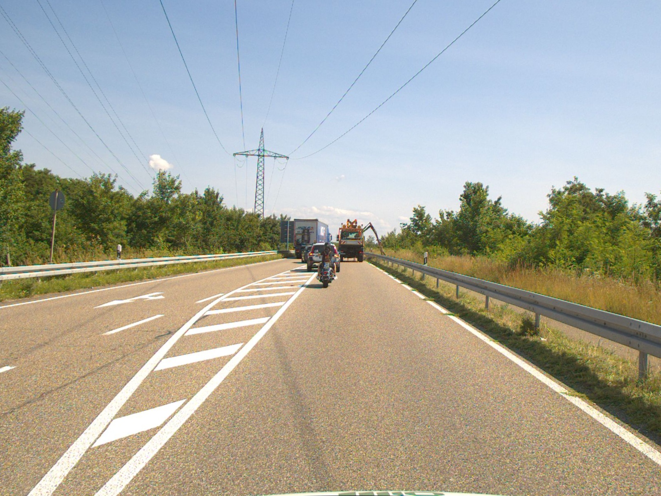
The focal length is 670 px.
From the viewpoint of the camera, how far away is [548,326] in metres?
12.6

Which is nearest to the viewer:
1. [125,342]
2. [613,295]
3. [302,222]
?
[125,342]

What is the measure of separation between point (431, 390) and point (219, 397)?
7.18 feet

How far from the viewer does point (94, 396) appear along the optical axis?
668 cm

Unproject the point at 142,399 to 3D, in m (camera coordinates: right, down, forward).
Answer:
(-1.83, 1.41, 6.59)

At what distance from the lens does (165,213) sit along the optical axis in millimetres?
46419

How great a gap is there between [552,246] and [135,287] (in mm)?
17699

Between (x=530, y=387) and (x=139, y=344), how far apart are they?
5832mm

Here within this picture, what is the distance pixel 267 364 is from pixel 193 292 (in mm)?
12288

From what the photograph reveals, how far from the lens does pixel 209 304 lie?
54.1 ft

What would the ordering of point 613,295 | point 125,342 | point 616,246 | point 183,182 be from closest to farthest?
point 125,342
point 613,295
point 616,246
point 183,182

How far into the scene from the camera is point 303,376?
7914 mm

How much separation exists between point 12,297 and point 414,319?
10.1m

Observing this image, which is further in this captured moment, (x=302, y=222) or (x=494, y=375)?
(x=302, y=222)

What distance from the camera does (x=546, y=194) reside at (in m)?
42.8

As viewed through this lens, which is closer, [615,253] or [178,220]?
[615,253]

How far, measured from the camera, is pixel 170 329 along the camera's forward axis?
11831 millimetres

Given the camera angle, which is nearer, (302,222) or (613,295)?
(613,295)

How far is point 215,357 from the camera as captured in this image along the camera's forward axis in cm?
903

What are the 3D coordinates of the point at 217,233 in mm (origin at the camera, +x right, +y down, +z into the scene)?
(-12575, -1528, 74498)

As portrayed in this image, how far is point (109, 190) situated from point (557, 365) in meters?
35.7

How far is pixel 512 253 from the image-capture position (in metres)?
30.4

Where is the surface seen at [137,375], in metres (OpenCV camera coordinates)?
(-2.18, 1.38, 7.64)
